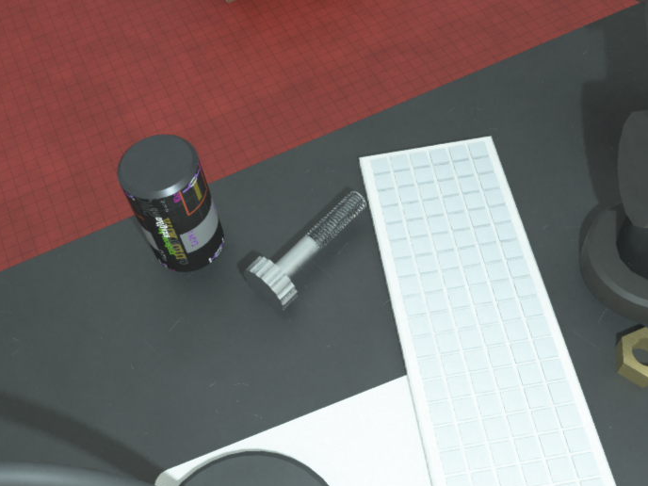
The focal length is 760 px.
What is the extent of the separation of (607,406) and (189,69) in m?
1.599

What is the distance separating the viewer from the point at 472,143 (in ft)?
2.392

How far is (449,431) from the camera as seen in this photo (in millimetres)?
578

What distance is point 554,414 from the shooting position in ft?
1.910

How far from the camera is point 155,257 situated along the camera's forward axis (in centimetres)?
70.3

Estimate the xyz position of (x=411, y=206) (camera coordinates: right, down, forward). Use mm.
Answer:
(79, -33, 691)

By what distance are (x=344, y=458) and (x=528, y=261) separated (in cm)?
23.1

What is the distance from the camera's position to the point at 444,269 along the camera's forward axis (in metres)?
0.656

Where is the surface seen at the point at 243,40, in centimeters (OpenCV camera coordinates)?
(-21.4, -53.8, 201.4)

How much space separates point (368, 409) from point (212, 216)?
8.30 inches

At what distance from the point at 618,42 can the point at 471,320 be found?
0.383 m

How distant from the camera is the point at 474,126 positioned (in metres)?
0.759

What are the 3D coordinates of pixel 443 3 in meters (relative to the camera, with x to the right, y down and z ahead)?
(0.321, -0.646, 2.037)

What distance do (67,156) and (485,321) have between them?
57.45 inches

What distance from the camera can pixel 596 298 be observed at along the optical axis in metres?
0.643

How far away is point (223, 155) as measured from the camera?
1808 mm

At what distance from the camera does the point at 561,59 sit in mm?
799

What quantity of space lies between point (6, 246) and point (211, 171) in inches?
19.30
